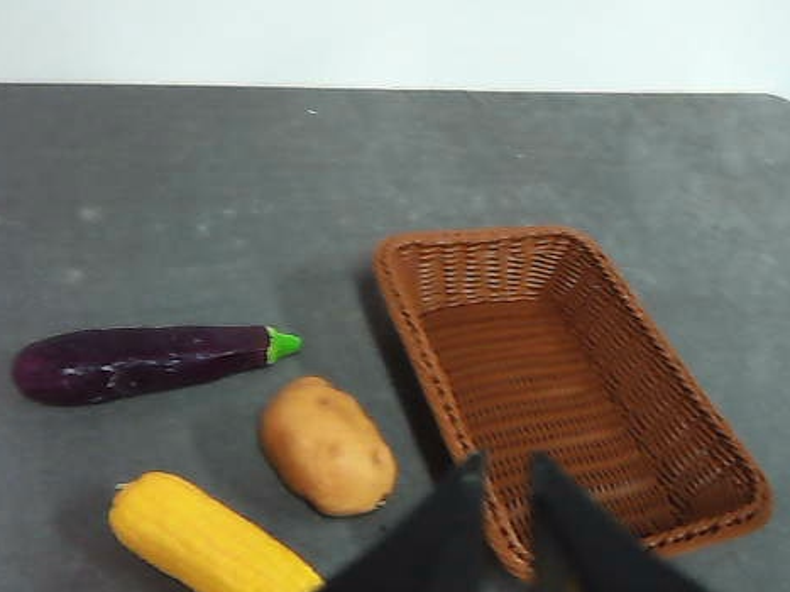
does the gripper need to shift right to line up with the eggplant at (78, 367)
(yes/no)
no

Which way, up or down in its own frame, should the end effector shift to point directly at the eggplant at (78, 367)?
down

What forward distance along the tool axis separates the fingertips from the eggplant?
around 0.301 metres

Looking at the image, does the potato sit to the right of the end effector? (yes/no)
no

